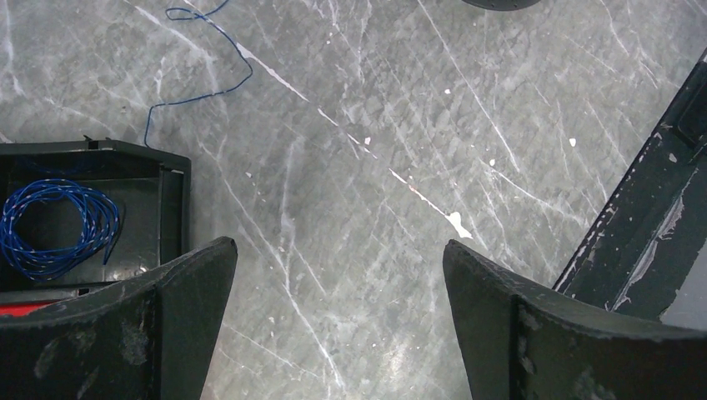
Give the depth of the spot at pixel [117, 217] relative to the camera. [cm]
The camera is 33.3 cm from the spot at pixel [117, 217].

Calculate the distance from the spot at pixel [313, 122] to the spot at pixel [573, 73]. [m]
0.324 m

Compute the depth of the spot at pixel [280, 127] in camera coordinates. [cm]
37.8 cm from the camera.

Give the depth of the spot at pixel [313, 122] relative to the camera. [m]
Roughly 0.384 m.

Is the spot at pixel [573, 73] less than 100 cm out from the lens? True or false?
true

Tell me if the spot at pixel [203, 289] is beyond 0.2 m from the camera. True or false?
false

